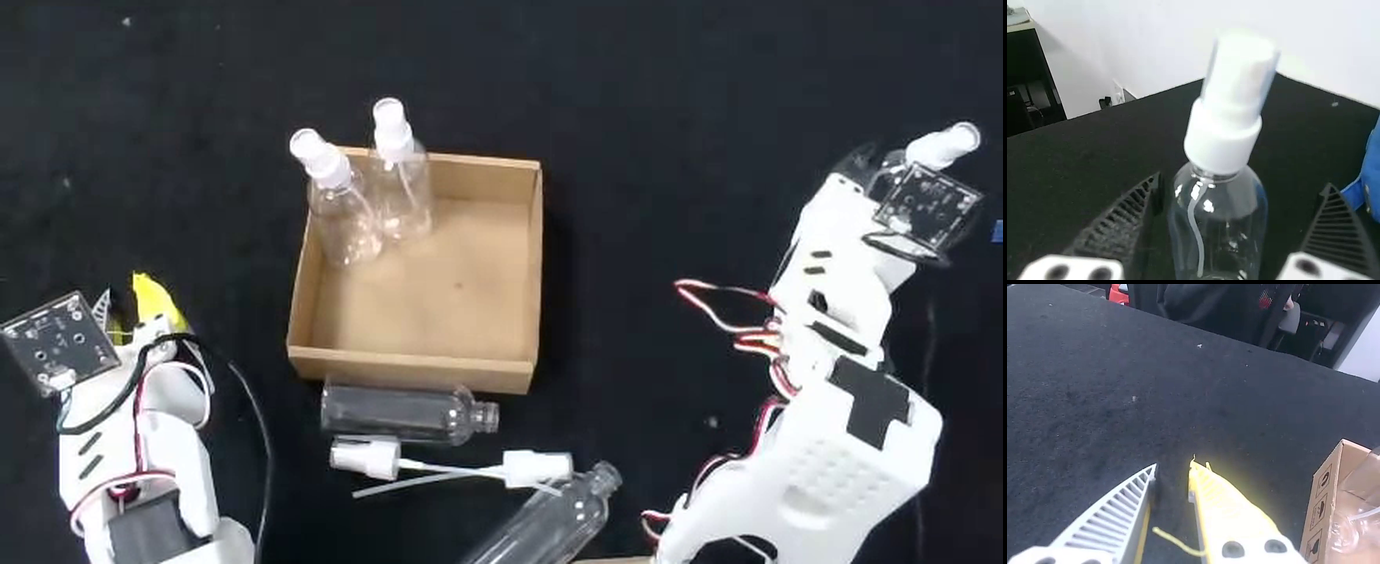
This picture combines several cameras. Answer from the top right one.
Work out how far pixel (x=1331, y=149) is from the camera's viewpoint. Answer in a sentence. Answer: The depth is 251 mm.
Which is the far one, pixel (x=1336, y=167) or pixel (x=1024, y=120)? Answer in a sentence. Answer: Pixel (x=1024, y=120) sits farther back.
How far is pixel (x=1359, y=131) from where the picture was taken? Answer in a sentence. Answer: It's roughly 272 mm from the lens.
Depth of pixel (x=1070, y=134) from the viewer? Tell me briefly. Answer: Close to 292 mm.
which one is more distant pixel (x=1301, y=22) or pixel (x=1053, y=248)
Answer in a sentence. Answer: Pixel (x=1301, y=22), it's more distant.
